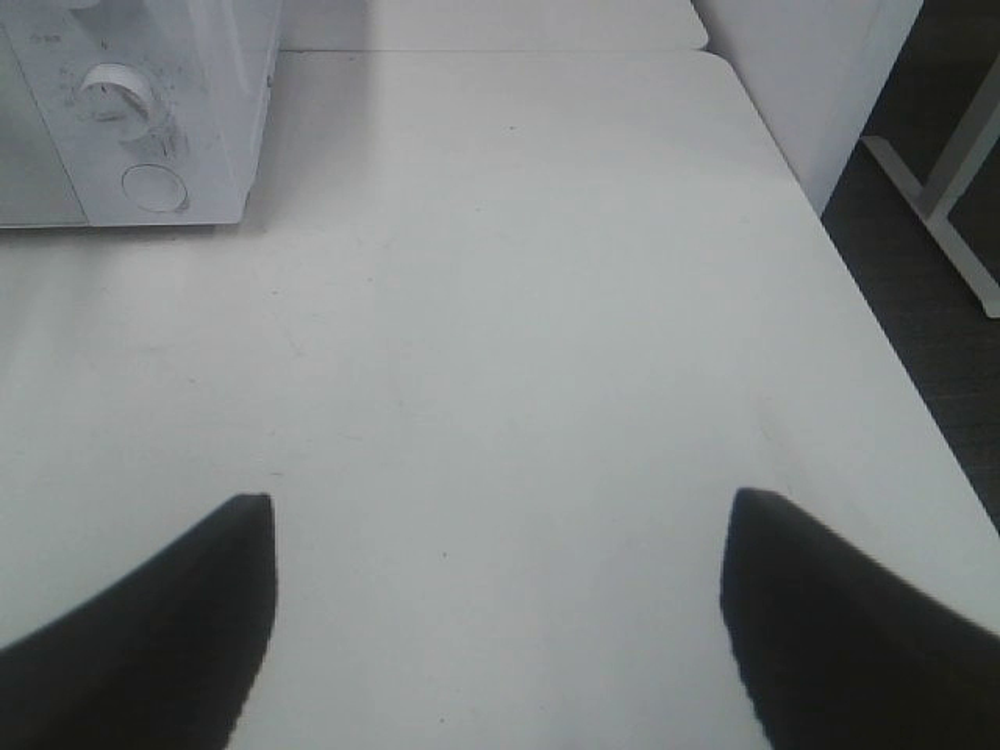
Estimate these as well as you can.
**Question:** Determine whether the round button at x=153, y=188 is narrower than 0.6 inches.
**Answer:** No

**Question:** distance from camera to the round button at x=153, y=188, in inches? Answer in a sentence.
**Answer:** The estimated depth of the round button at x=153, y=188 from the camera is 18.6 inches.

